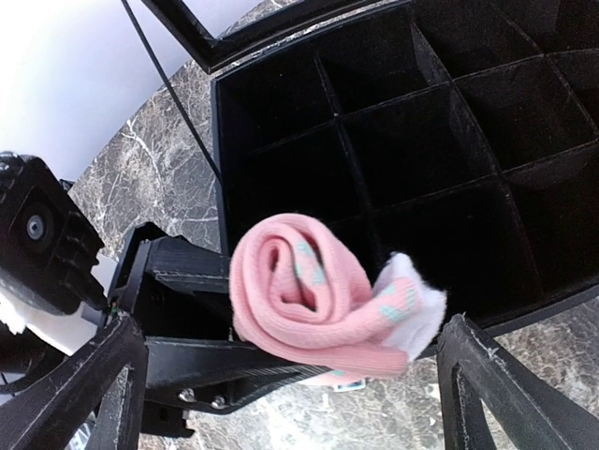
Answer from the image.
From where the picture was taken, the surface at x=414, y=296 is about 0.099 m away.
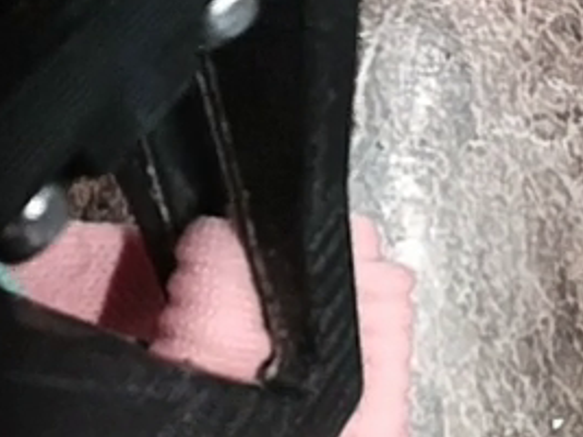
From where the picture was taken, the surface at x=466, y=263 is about 0.134 m away.
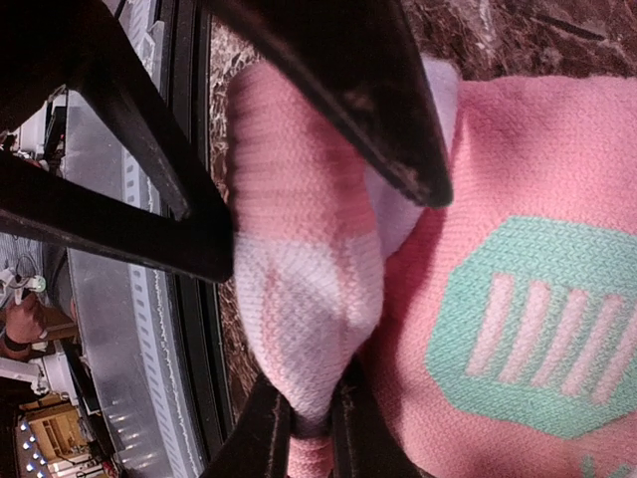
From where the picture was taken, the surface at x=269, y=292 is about 0.064 m away.
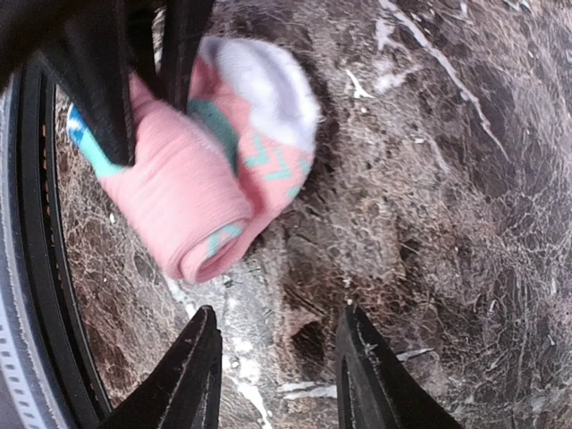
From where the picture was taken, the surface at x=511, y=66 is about 0.116 m away.
